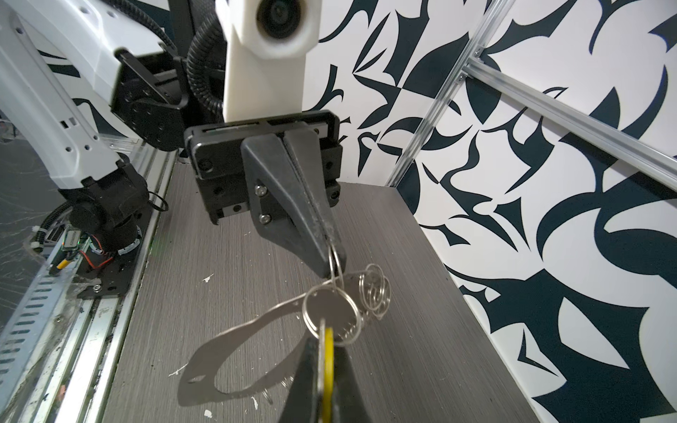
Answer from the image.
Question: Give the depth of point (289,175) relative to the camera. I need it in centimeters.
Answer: 12.5 cm

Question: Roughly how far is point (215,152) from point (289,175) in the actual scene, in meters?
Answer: 0.043 m

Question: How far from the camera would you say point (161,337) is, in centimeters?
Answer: 35.5 cm

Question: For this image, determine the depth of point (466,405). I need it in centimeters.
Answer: 43.1 cm

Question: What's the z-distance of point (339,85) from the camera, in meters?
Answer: 0.645 m

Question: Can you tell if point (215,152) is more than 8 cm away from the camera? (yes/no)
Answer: Yes

